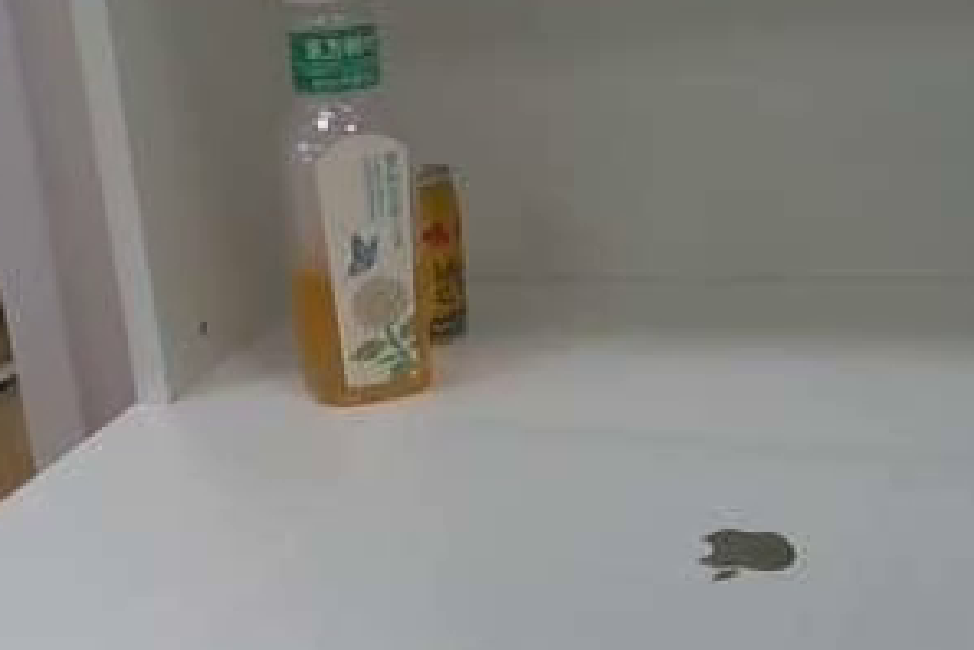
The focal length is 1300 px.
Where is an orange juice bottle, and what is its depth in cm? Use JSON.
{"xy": [345, 182], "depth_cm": 58.7}
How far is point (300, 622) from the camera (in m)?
0.41
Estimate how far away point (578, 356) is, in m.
0.67
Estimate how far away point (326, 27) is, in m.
0.57
